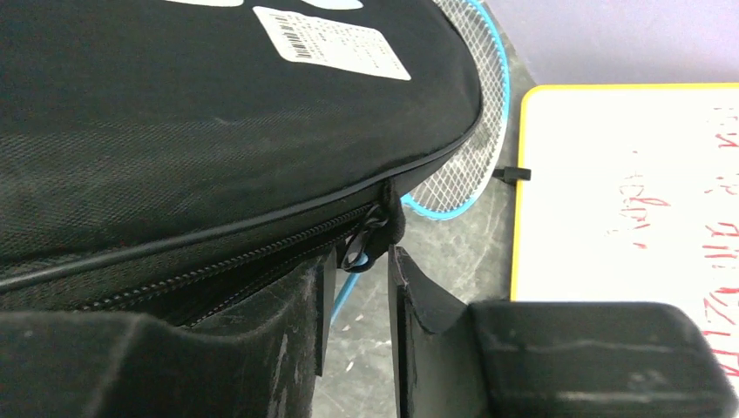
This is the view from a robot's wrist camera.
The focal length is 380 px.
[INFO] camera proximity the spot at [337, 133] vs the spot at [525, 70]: the spot at [337, 133]
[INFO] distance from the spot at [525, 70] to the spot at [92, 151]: 51 cm
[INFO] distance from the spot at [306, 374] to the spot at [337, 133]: 8 cm
